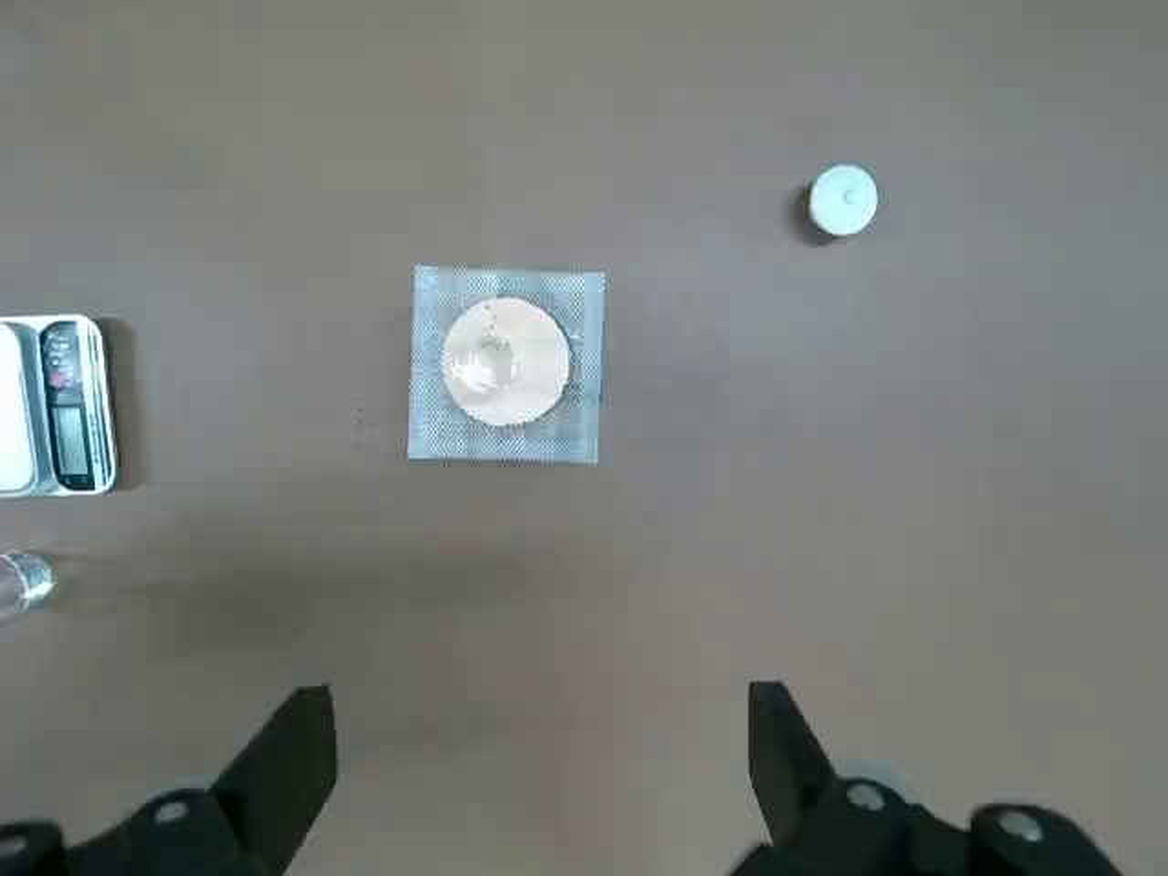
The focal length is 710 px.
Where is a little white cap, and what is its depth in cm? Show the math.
Pixel: (845, 199)
Edges: (843, 165), (843, 236)
Size in the image = 236 − 165 = 71 px
True size ≈ 5.4 cm
Distance = focal length × true size / size in the image = 710 × 5.4 / 71 = 54.0 cm
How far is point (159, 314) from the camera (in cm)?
59.2
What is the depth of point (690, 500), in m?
0.60
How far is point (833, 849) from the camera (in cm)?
7.9
